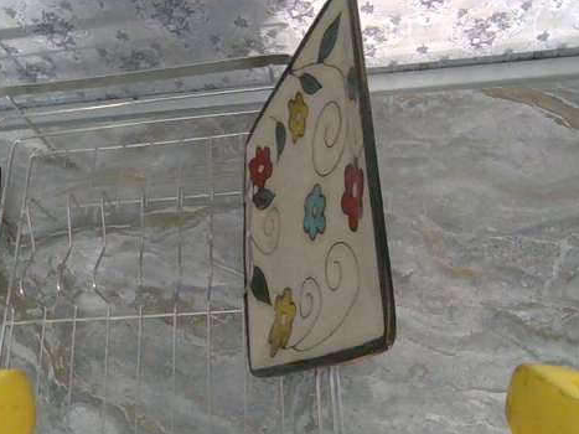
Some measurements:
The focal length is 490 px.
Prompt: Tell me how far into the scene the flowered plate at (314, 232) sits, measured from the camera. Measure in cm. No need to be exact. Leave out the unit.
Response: 31

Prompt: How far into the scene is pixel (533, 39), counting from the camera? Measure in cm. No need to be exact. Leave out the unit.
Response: 48

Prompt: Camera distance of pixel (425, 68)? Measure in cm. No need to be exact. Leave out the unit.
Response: 51

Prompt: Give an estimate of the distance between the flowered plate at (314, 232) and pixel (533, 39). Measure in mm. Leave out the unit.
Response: 341

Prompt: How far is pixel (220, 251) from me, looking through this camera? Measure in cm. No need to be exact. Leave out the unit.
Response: 45

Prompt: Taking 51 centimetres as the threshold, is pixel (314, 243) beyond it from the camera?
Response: No

